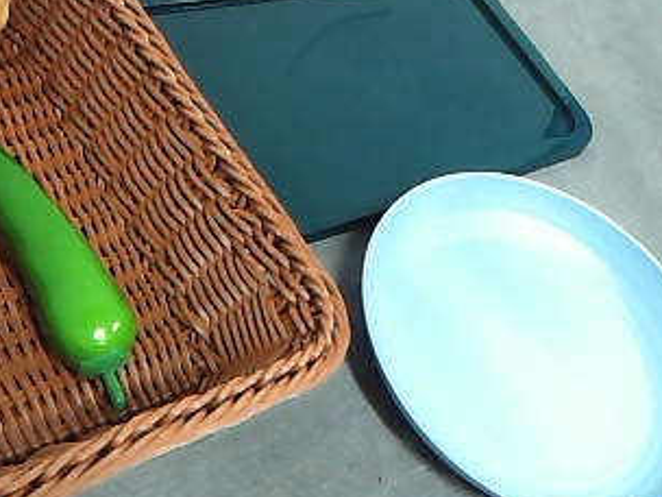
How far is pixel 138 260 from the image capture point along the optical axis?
1.392 ft

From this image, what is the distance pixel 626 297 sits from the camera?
0.53 m

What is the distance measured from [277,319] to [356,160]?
158 millimetres

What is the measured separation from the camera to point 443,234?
1.676 ft

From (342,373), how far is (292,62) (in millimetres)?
193

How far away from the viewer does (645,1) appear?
0.74 meters

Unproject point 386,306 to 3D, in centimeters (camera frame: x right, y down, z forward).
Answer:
(2.6, 2.7, 46.8)

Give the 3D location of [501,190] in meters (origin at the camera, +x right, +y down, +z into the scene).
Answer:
(0.091, -0.031, 0.525)

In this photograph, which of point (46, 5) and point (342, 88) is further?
point (342, 88)

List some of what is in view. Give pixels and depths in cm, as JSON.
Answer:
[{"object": "pale blue plate", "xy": [541, 349], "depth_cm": 49.4}, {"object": "dark green tray", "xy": [362, 77], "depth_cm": 56.5}]

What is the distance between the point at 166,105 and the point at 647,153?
13.38 inches

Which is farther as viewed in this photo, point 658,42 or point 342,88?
point 658,42

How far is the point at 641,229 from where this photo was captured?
1.913 feet

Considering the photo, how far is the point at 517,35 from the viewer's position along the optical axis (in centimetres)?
63.8

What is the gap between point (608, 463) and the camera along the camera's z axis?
1.528 feet

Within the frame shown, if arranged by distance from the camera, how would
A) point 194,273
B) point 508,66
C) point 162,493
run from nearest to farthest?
point 162,493, point 194,273, point 508,66

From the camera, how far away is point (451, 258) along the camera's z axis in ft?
1.67

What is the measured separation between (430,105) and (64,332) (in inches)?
11.08
